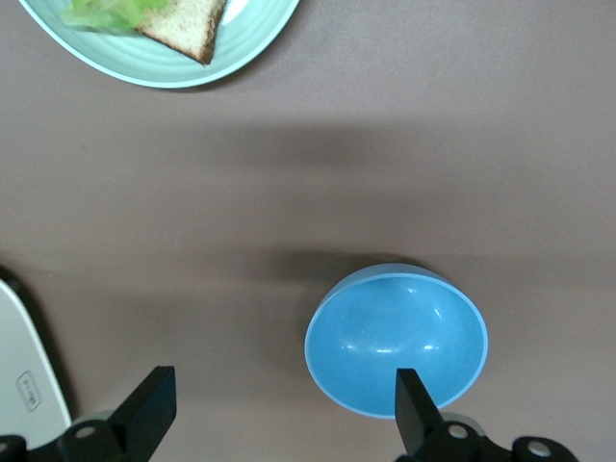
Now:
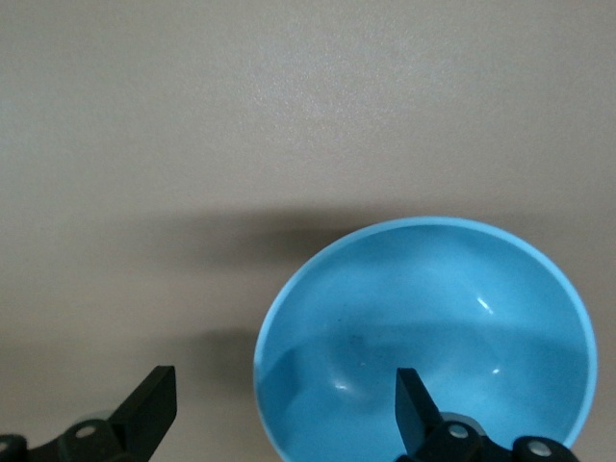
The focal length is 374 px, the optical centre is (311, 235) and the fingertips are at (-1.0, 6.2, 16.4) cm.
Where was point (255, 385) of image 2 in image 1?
[305, 344]
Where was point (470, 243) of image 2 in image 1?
[434, 285]
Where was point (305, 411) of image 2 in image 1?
[327, 358]
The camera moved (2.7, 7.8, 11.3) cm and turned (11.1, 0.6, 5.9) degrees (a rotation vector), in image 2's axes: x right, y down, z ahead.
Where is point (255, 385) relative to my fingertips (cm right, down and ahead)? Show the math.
In image 1: (305, 344)
Lens distortion: small
With the camera's turn undone = (305, 344) rotated by (-11.1, -0.6, -5.9) degrees = (317, 429)
Parallax in x = 317 − 255 = 62 px
Pixels from centre = 317 − 311 = 6 px
Depth = (focal length × move right − pixels from centre × move ahead) / parallax = (374 × 2.7 − 6 × 11.3) / 62 = (1009.8 − 67.8) / 62 = 942 / 62 = 15.2 cm
Right of the camera = (x − centre x) × depth / focal length = (255 − 311) × 15.2 / 374 = -2.3 cm
Down from the camera = (y − centre y) × depth / focal length = (385 − 235) × 15.2 / 374 = 6.1 cm
From the fingertips = (right, down, depth) − fingertips = (-2.3, 6.1, 15.2) − (-1.0, 6.2, 16.4) = (-1.3, -0.1, -1.2) cm
Between the fingers? yes
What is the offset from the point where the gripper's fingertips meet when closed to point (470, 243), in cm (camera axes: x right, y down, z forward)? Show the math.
In image 1: (434, 285)
Lens distortion: small
With the camera's turn undone = (434, 285) rotated by (-11.1, -0.6, -5.9) degrees = (443, 348)
Parallax in y = 348 − 243 = 105 px
Pixels from centre = 348 − 235 = 113 px
Depth = (focal length × move down − pixels from centre × move ahead) / parallax = (374 × 7.8 − 113 × 11.3) / 105 = (2917.2 − 1276.9) / 105 = 1640.3 / 105 = 15.6 cm
Right of the camera = (x − centre x) × depth / focal length = (470 − 311) × 15.6 / 374 = 6.6 cm
Down from the camera = (y − centre y) × depth / focal length = (243 − 235) × 15.6 / 374 = 0.3 cm
From the fingertips = (right, down, depth) − fingertips = (6.6, 0.3, 15.6) − (-1.0, 6.2, 16.4) = (7.6, -5.9, -0.8) cm
Between the fingers? no
